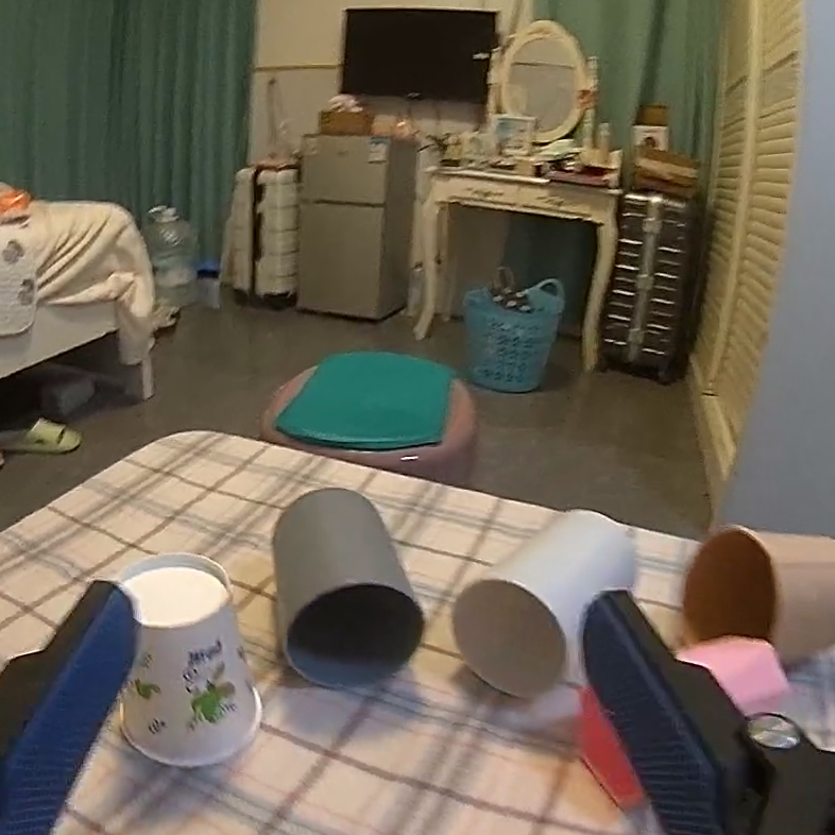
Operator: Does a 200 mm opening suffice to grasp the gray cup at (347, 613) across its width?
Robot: Yes
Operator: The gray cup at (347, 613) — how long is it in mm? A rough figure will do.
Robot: around 112 mm
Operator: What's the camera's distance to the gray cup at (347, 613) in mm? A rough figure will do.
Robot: 359 mm.
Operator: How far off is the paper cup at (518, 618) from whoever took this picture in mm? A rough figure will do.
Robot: Around 304 mm.
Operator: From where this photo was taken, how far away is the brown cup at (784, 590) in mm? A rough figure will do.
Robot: The depth is 279 mm.
